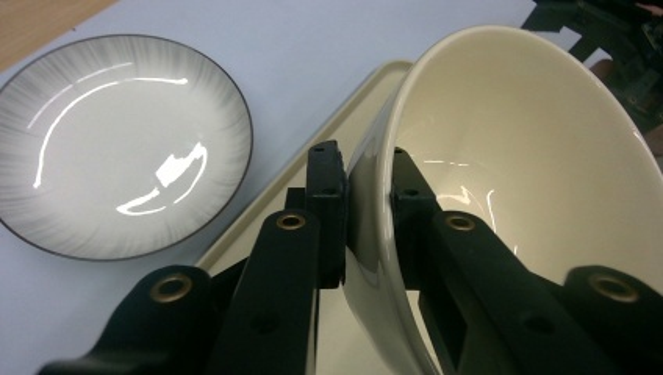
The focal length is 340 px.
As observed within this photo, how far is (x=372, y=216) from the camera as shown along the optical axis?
83 millimetres

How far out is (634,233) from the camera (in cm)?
13.5

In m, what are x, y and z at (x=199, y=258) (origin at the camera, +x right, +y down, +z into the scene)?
(-0.098, 0.054, 0.252)

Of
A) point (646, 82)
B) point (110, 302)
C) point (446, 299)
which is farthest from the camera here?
point (646, 82)

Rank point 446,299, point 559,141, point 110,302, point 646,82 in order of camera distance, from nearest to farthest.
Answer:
point 446,299, point 559,141, point 110,302, point 646,82

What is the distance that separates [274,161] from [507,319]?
0.837 feet

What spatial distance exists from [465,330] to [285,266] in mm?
35

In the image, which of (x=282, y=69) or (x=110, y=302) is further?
(x=282, y=69)

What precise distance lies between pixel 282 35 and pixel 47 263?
275 millimetres

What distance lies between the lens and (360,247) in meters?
0.089

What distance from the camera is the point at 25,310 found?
0.224m

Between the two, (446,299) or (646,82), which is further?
(646,82)

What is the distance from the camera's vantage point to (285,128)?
30.3 centimetres

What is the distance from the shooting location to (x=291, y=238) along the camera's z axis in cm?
7.0

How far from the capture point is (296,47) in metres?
0.336

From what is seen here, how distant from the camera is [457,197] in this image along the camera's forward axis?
0.172 meters

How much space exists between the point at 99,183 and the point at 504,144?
0.274m

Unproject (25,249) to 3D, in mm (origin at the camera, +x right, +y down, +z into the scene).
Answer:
(-214, 44, 237)

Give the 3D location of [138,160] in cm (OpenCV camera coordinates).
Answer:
(-15.2, -2.1, 26.7)

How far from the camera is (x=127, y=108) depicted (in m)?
0.276

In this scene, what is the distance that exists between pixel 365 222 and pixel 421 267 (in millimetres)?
18

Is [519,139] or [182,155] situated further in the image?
[182,155]

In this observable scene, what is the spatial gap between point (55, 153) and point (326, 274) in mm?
271
